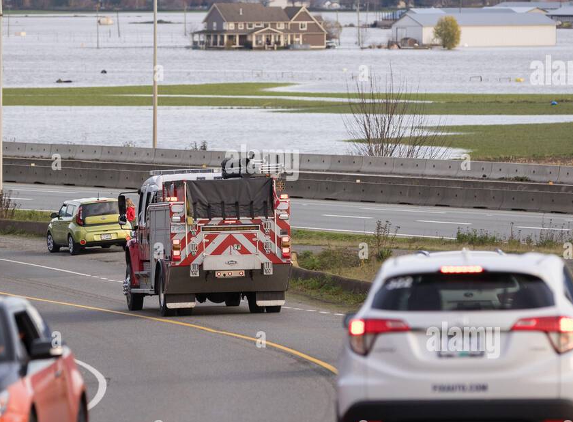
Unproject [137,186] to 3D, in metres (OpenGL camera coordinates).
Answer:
(-5.95, 0.99, -54.77)

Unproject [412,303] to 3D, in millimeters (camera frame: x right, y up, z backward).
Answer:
(922, -678, -10097)

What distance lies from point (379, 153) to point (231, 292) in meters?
40.5

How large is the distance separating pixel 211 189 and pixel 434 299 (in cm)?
1434

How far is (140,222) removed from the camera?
25.9 m

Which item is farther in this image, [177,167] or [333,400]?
[177,167]

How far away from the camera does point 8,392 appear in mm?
9257

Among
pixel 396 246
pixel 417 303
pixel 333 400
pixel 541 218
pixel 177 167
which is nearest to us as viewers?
pixel 417 303

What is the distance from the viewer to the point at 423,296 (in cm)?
1011

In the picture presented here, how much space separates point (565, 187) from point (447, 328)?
1505 inches

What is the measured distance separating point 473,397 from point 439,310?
0.69 m

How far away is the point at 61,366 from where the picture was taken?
10.6m

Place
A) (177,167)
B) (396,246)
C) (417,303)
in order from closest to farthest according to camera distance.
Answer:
(417,303) < (396,246) < (177,167)

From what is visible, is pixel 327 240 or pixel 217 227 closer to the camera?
pixel 217 227

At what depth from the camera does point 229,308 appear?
86.8 ft

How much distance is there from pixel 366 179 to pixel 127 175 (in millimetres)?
10191

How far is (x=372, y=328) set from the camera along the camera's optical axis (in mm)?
9930

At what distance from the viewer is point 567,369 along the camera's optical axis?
9.68 metres

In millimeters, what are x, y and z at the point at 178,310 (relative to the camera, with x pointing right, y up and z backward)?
(-2012, -1847, -25554)

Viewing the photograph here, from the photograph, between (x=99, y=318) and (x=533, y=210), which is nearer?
(x=99, y=318)

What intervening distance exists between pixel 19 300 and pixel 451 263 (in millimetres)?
3581

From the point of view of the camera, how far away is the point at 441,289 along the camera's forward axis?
10.5 m

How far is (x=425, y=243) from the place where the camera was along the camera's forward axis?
3480 centimetres
